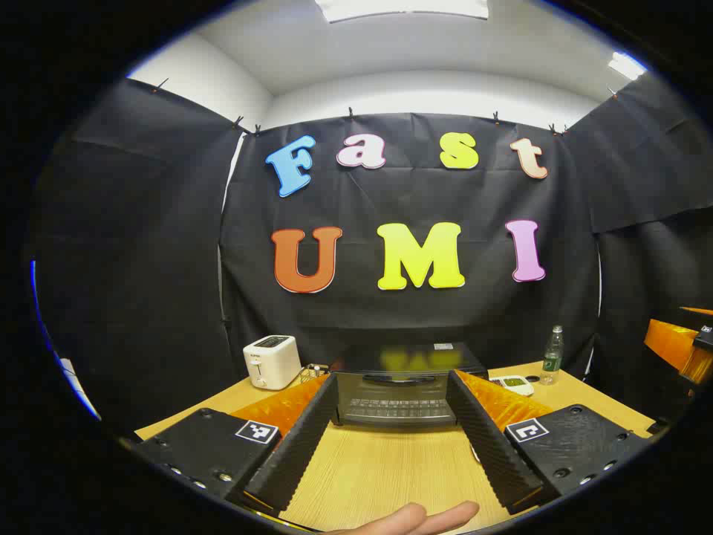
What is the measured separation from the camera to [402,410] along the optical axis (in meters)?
0.40

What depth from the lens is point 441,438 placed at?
1.151ft

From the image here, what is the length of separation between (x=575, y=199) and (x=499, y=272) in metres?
0.58

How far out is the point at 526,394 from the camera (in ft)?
1.35

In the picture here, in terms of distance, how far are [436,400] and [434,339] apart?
0.46 m

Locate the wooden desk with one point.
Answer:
(382, 468)

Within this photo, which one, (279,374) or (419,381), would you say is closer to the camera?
(419,381)

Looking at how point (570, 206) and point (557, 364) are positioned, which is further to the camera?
point (570, 206)

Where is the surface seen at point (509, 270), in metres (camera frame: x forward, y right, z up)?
(0.792, 0.599, -0.008)

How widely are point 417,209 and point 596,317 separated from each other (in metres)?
0.98

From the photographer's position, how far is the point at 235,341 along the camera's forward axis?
95.0cm

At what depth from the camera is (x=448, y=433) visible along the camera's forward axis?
1.185ft

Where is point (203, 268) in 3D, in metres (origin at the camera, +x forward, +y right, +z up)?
(0.880, -0.672, 0.000)

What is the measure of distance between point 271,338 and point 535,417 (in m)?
0.82

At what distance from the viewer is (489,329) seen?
2.569ft

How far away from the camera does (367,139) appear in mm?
986

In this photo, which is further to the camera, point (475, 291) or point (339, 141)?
point (339, 141)

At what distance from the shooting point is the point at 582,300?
64.6 centimetres
